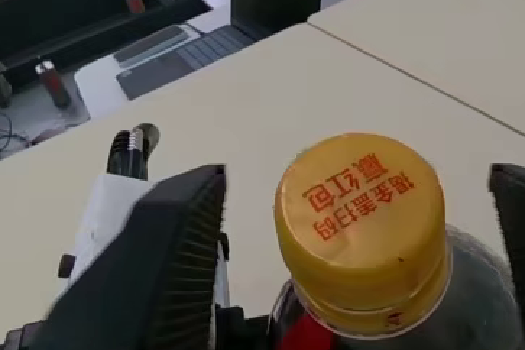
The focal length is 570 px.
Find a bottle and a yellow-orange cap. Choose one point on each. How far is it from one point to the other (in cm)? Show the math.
Bottle: at (398, 342), depth ≈ 10.9 cm
Yellow-orange cap: at (359, 200), depth ≈ 9.2 cm
Gap across the image ≈ 3.1 cm
Depth gap = 10.9 - 9.2 = 1.7 cm
Total distance = √(gap across the image² + depth gap²) = √(3.1² + 1.7²) = 3.5 cm
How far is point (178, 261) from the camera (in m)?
0.077
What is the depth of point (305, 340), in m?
0.119
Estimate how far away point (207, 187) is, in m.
0.099
